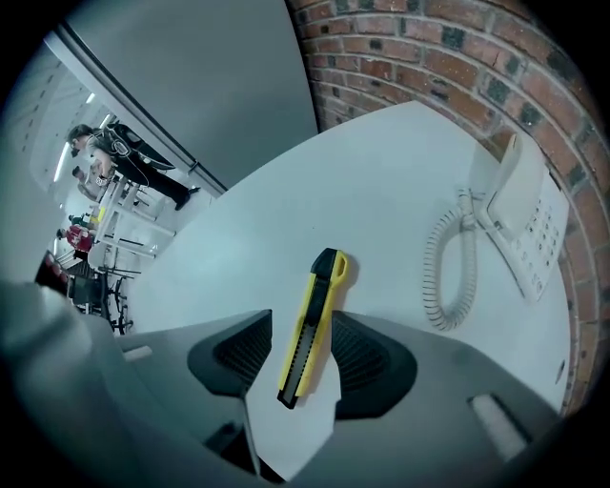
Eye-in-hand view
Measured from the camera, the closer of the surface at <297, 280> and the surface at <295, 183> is the surface at <297, 280>.
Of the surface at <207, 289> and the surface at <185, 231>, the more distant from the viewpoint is the surface at <185, 231>.
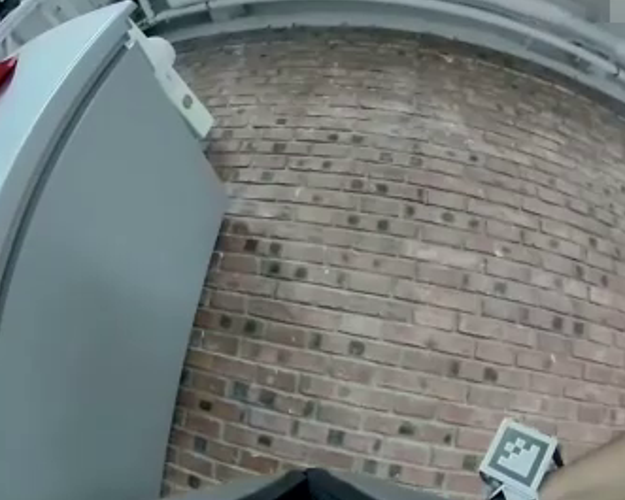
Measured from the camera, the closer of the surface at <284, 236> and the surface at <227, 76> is the surface at <284, 236>.
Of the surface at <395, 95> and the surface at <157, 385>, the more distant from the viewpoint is the surface at <395, 95>.
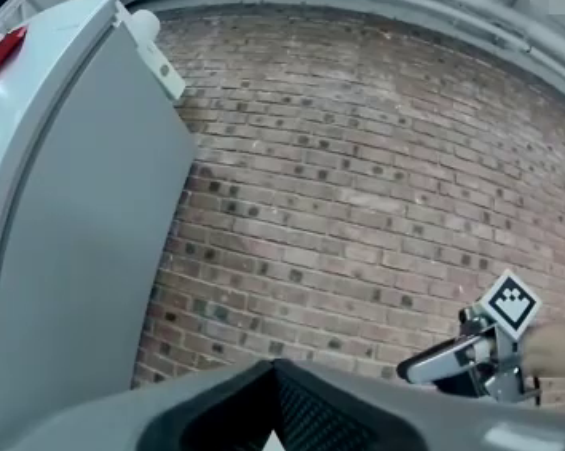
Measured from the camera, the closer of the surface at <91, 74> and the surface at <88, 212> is the surface at <91, 74>.
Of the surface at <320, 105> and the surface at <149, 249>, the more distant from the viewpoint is the surface at <320, 105>.
